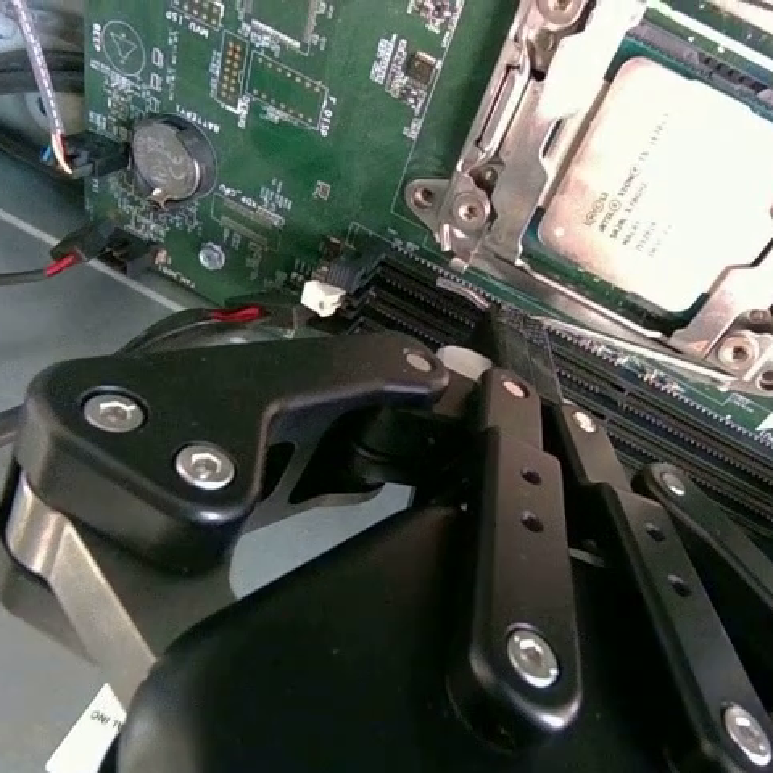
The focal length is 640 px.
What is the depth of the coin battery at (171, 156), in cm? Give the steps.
True size ≈ 2.1 cm
Opposite edges: (162, 116), (181, 202)
Size in pixels = √((181 − 162)² + (202 − 116)²) = 88 px
Depth = focal length × true size / size in pixels = 640 × 2.1 / 88 = 15.3 cm
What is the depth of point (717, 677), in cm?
7.2
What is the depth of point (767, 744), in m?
0.066
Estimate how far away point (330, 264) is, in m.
0.161
